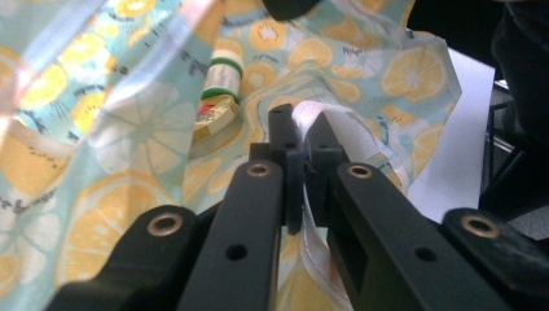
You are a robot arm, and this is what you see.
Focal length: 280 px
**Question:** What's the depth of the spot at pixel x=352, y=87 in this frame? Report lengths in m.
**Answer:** 0.302 m

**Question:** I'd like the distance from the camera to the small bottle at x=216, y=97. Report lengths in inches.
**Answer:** 9.8 in

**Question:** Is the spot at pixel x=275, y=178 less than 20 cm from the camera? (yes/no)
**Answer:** yes

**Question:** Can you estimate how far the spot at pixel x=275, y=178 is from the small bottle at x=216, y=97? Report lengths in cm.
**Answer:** 19.0 cm

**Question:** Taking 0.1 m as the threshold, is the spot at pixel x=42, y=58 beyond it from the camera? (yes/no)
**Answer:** yes

